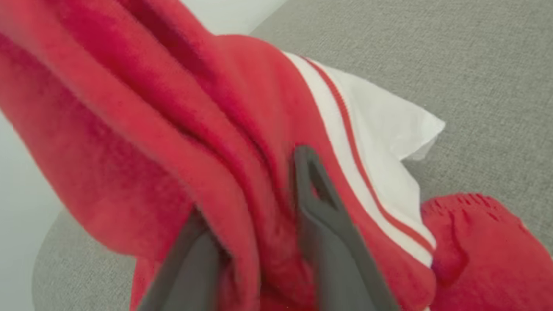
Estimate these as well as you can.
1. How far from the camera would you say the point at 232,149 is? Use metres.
The point at 232,149 sits about 0.082 m away.
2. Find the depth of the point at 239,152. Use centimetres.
Roughly 8.4 cm from the viewpoint.
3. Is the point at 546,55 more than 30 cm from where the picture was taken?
no
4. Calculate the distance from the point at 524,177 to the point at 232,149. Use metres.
Around 0.176 m.
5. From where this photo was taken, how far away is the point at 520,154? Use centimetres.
Close to 20.3 cm.
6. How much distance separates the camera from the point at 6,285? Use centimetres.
Roughly 40.6 cm from the viewpoint.
